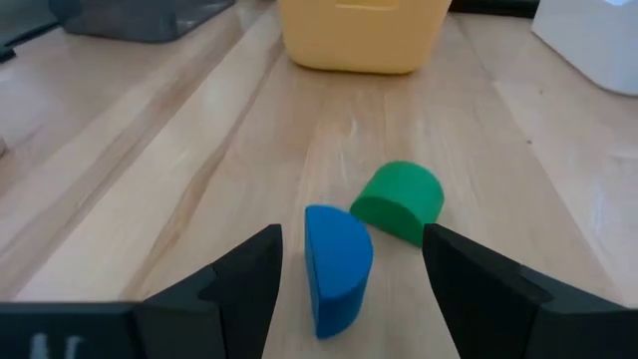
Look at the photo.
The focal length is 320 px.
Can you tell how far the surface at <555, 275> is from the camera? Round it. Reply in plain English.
Seen from the camera, the surface at <555, 275> lies at a depth of 0.14 metres.
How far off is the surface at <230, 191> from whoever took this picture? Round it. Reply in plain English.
The image puts the surface at <230, 191> at a depth of 0.16 metres.
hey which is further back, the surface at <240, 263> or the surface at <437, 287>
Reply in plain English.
Between the surface at <240, 263> and the surface at <437, 287>, the greater distance from the camera belongs to the surface at <437, 287>.
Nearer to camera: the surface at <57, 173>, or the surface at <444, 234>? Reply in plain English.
Looking at the surface at <57, 173> and the surface at <444, 234>, the camera sits closer to the surface at <444, 234>.
